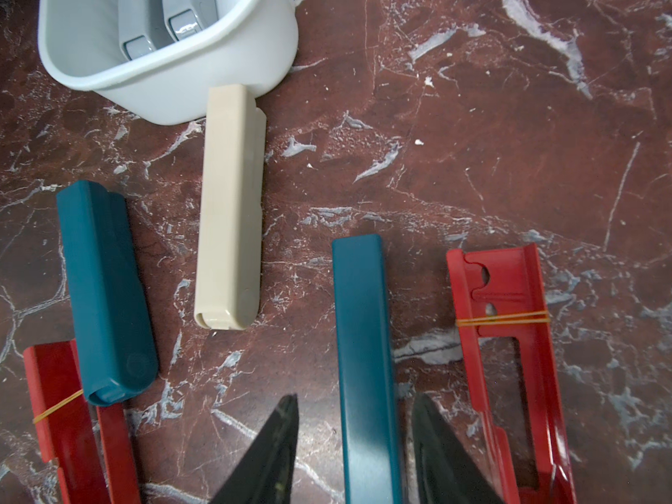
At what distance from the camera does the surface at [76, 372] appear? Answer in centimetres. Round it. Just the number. 22
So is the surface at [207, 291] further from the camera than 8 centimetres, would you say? Yes
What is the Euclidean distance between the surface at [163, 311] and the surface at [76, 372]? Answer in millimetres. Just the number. 80
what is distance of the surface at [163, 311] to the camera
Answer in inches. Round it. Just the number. 8
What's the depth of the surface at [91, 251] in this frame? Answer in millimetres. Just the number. 199
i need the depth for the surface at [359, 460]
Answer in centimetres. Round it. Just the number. 13
